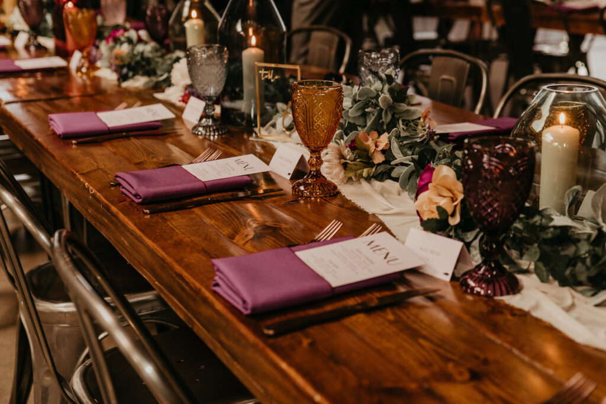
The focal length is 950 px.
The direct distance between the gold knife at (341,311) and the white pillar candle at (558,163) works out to 34 cm.
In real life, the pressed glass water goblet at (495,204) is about 17 cm long.
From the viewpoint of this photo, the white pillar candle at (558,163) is 113 cm away.
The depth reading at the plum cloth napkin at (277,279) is 102 cm.
